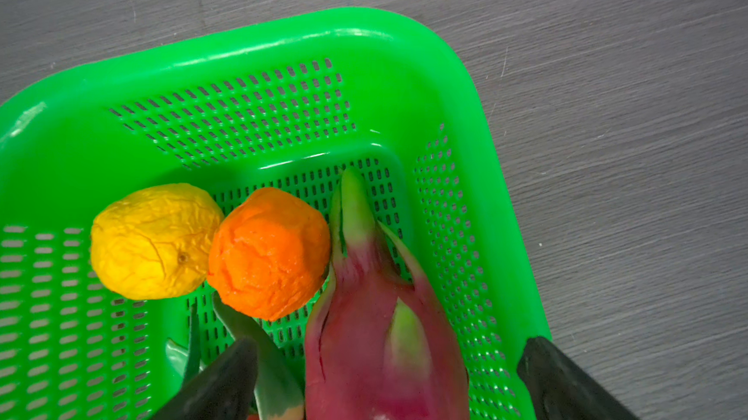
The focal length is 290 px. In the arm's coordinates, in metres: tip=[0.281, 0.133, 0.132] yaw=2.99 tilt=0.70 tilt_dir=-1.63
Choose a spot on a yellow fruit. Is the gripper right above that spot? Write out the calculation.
Yellow fruit: at (153, 232)
Going straight down, the gripper lands at: (413, 298)
Offset right in the image ≈ -0.149 m
Offset up in the image ≈ 0.040 m
Image right, in the arm's axes = (cos(yaw), sin(yaw)) = (cos(2.99), sin(2.99)) = (-0.989, 0.151)
Image up, in the arm's axes = (-sin(yaw), cos(yaw)) = (-0.151, -0.989)
Move = offset right × image right + offset up × image up = -0.149 × (-0.989, 0.151) + 0.040 × (-0.151, -0.989) = (0.141, -0.062) m
New position = tip + move = (0.281, 0.133) + (0.141, -0.062) = (0.422, 0.071) m
Distance to move = √(0.141² + (-0.062)²) = 0.154 m
Lined up (within 0.02 m)? 0.154 ≥ 0.02, so no
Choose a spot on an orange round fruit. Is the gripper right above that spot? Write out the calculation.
Orange round fruit: at (271, 241)
Going straight down, the gripper lands at: (413, 298)
Offset right in the image ≈ -0.073 m
Offset up in the image ≈ 0.035 m
Image right, in the arm's axes = (cos(yaw), sin(yaw)) = (cos(2.99), sin(2.99)) = (-0.989, 0.151)
Image up, in the arm's axes = (-sin(yaw), cos(yaw)) = (-0.151, -0.989)
Move = offset right × image right + offset up × image up = -0.073 × (-0.989, 0.151) + 0.035 × (-0.151, -0.989) = (0.067, -0.046) m
New position = tip + move = (0.281, 0.133) + (0.067, -0.046) = (0.348, 0.087) m
Distance to move = √(0.067² + (-0.046)²) = 0.081 m
Lined up (within 0.02 m)? 0.081 ≥ 0.02, so no
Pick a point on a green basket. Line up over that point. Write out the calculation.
Green basket: at (268, 104)
Going straight down, the gripper lands at: (413, 298)
Offset right in the image ≈ -0.087 m
Offset up in the image ≈ 0.114 m
Image right, in the arm's axes = (cos(yaw), sin(yaw)) = (cos(2.99), sin(2.99)) = (-0.989, 0.151)
Image up, in the arm's axes = (-sin(yaw), cos(yaw)) = (-0.151, -0.989)
Move = offset right × image right + offset up × image up = -0.087 × (-0.989, 0.151) + 0.114 × (-0.151, -0.989) = (0.069, -0.126) m
New position = tip + move = (0.281, 0.133) + (0.069, -0.126) = (0.350, 0.007) m
Distance to move = √(0.069² + (-0.126)²) = 0.144 m
Lined up before the move (within 0.02 m)? 0.144 ≥ 0.02, so no
